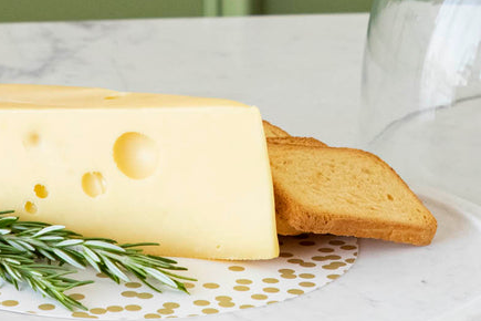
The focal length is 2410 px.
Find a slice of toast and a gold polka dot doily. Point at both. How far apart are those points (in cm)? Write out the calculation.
Slice of toast: at (343, 194), depth ≈ 105.8 cm
Gold polka dot doily: at (129, 297), depth ≈ 100.5 cm
Offset across the image ≈ 9.6 cm
Depth offset = 105.8 - 100.5 = 5.3 cm
Straight-line distance = √(offset across the image² + depth offset²) = √(9.6² + 5.3²) = 11.0 cm
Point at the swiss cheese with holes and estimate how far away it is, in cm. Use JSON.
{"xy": [101, 163], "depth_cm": 103.2}
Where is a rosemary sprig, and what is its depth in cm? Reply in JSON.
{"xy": [40, 251], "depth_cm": 102.6}
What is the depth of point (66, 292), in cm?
100.0
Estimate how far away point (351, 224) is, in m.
1.04
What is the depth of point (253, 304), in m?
1.00
